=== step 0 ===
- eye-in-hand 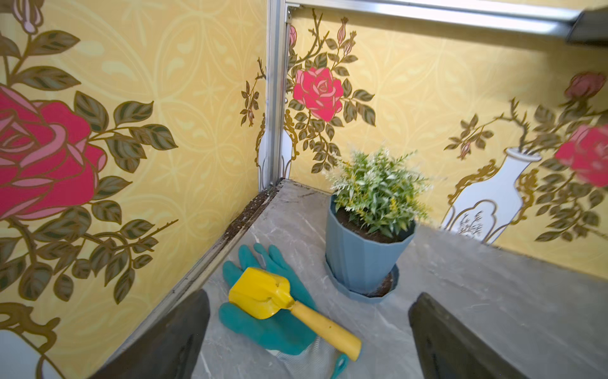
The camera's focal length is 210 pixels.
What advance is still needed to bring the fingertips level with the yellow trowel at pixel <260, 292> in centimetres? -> 14.3 centimeters ahead.
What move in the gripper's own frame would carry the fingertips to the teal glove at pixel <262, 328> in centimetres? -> It's 5.5 centimeters to the left, 19.4 centimeters down and 10.5 centimeters forward.
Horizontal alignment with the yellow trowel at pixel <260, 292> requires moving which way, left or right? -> Left.
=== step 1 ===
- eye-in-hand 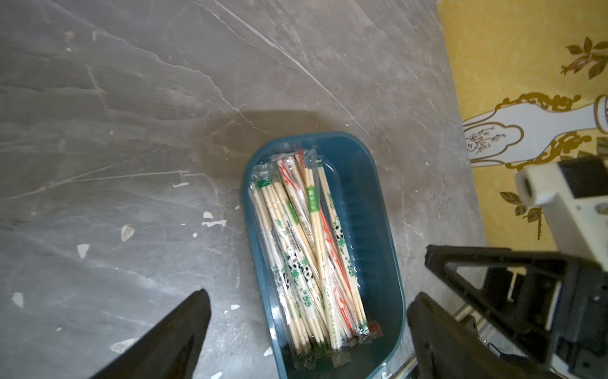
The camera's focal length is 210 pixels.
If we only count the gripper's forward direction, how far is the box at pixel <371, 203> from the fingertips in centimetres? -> 16.6 centimeters more.
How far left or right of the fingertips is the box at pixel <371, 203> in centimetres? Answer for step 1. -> Something like 8.4 centimeters to the right.
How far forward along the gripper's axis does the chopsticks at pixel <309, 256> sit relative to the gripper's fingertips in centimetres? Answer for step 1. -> About 12.0 centimeters.
